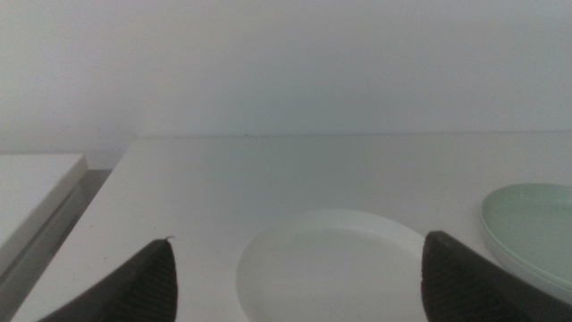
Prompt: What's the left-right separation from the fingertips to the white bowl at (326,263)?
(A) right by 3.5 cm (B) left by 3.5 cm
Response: A

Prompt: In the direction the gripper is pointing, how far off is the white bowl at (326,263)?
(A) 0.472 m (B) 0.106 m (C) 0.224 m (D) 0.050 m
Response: C

